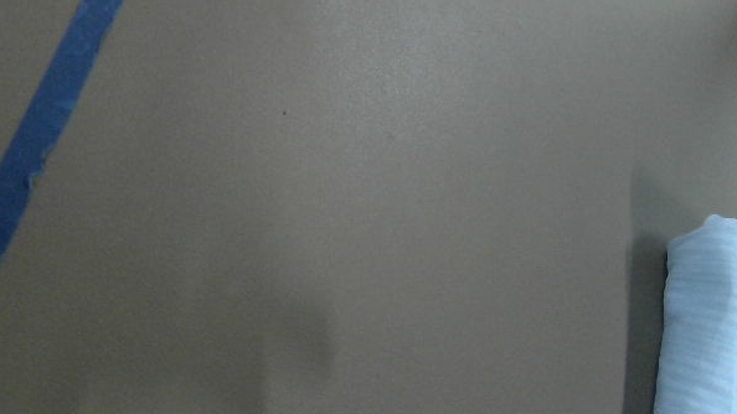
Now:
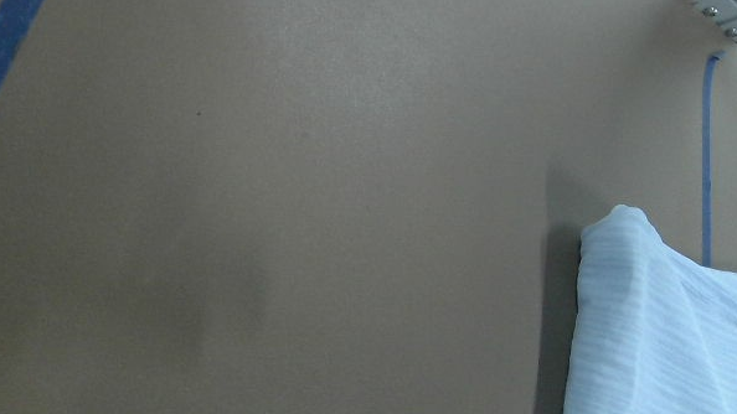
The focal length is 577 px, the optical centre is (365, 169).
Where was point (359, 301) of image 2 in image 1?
[445, 315]
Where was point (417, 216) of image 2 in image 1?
[502, 224]
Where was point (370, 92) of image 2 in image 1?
[454, 91]
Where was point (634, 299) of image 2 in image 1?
[732, 317]
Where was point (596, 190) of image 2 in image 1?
[680, 197]
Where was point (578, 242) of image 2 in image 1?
[665, 253]
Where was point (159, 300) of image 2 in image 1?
[245, 312]
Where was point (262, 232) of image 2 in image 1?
[347, 240]
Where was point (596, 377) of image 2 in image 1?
[690, 400]
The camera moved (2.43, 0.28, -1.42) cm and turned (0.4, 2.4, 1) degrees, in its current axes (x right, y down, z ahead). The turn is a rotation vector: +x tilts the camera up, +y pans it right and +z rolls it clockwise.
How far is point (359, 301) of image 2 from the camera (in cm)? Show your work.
Same point in image 1: (445, 315)
Lens distortion: small
Corrected for the turn = (445, 315) rotated by (-0.4, -2.4, -1) degrees = (423, 317)
Disparity in x = 423 - 359 = 64 px
Pixels from centre = 423 - 365 = 58 px
Depth = (focal length · move right - pixels from centre · move ahead) / disparity = (577 · 2.43 - 58 · (-1.42)) / 64 = (1402.11 - (-82.36)) / 64 = 1484.47 / 64 = 23.2 cm
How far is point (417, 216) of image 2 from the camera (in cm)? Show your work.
Same point in image 1: (502, 224)
Lens distortion: small
Corrected for the turn = (502, 224) rotated by (-0.4, -2.4, -1) degrees = (478, 225)
Disparity in x = 478 - 417 = 61 px
Pixels from centre = 478 - 365 = 113 px
Depth = (focal length · move right - pixels from centre · move ahead) / disparity = (577 · 2.43 - 113 · (-1.42)) / 61 = (1402.11 - (-160.46)) / 61 = 1562.57 / 61 = 25.6 cm
